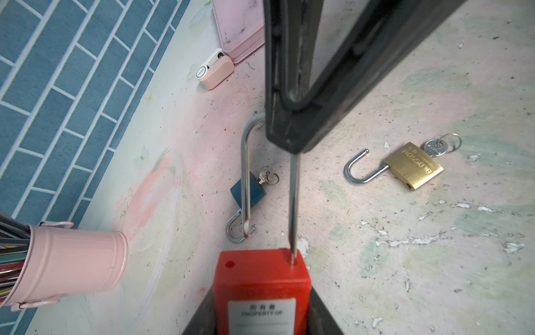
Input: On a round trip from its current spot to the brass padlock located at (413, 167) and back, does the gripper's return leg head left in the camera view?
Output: yes
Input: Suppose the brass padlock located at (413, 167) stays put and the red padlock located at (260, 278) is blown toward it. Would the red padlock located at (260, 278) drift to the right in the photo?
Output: yes
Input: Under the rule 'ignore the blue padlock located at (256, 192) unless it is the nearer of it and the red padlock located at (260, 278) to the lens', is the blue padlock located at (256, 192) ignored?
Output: yes
